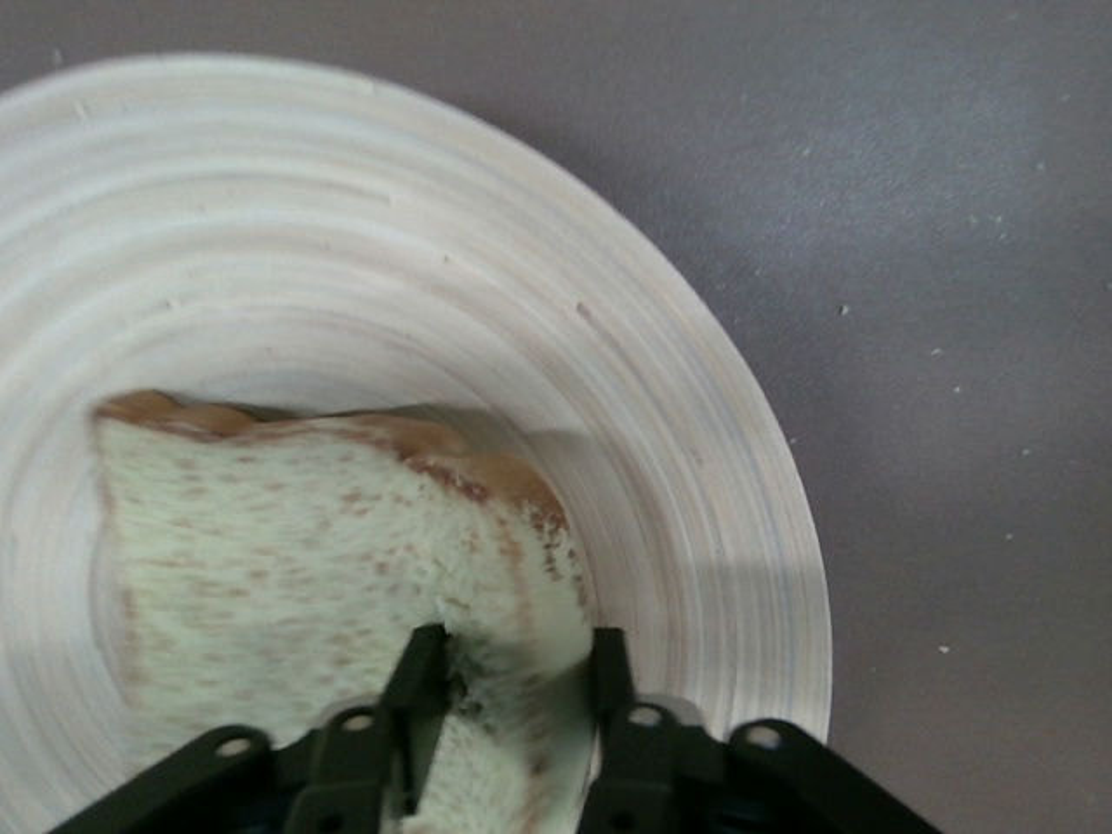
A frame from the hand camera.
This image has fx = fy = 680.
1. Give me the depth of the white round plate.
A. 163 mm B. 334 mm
A.
